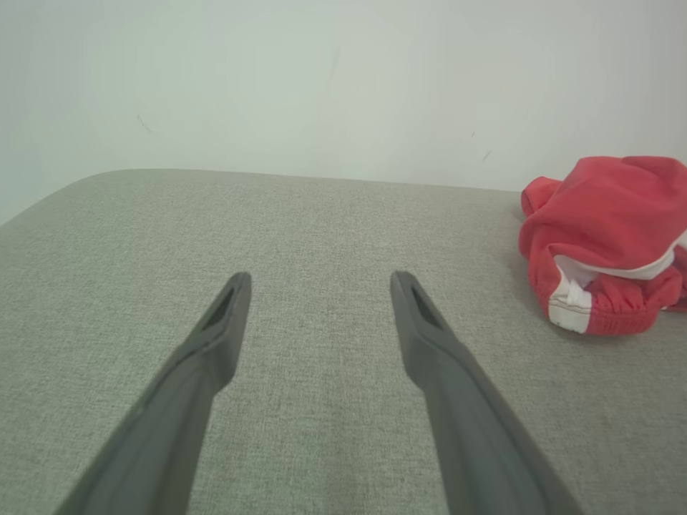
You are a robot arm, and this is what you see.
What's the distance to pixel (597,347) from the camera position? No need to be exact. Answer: roughly 23 cm
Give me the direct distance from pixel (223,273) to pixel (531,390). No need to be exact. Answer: roughly 21 cm
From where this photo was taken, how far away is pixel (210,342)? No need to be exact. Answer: roughly 8 cm
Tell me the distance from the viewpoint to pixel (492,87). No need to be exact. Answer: roughly 55 cm
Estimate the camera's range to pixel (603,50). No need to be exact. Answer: roughly 53 cm
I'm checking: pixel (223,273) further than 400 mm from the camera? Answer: no
